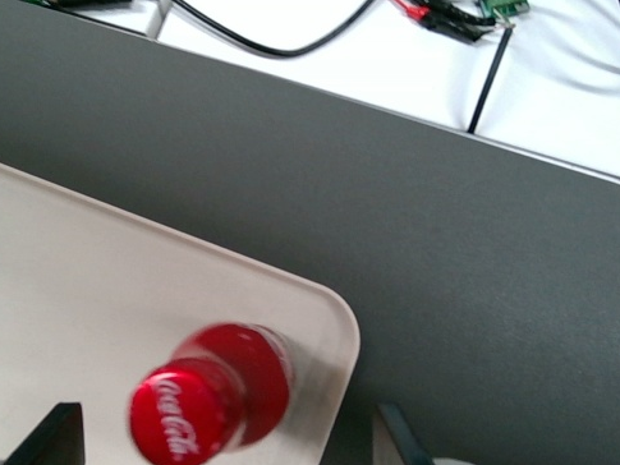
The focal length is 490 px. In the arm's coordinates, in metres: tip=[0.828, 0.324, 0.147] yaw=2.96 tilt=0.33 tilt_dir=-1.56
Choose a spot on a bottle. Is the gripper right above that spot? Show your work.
Bottle: at (210, 399)
Where the gripper would land: (222, 412)
Offset right in the image ≈ 0.001 m
Offset up in the image ≈ 0.007 m
Image right, in the arm's axes = (cos(yaw), sin(yaw)) = (cos(2.96), sin(2.96)) = (-0.984, 0.181)
Image up, in the arm's axes = (-sin(yaw), cos(yaw)) = (-0.181, -0.984)
Move = offset right × image right + offset up × image up = 0.001 × (-0.984, 0.181) + 0.007 × (-0.181, -0.984) = (-0.002, -0.007) m
Target = tip + move = (0.828, 0.324) + (-0.002, -0.007) = (0.826, 0.317) m
Distance to move = √((-0.002)² + (-0.007)²) = 0.007 m
Lined up (within 0.02 m)? 0.007 < 0.02, so yes
